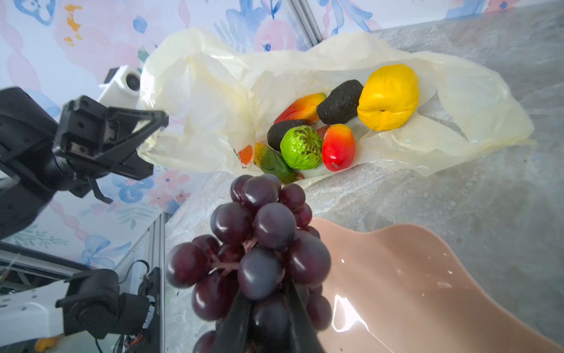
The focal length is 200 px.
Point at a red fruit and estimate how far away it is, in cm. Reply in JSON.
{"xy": [339, 145], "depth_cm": 27.5}
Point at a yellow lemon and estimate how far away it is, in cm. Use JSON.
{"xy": [388, 102], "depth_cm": 25.1}
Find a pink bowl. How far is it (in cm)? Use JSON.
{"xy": [410, 303], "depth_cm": 16.4}
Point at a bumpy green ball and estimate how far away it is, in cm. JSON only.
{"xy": [302, 142], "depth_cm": 30.2}
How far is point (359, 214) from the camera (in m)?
0.253
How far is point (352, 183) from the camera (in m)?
0.283
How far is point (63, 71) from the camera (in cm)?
42.6
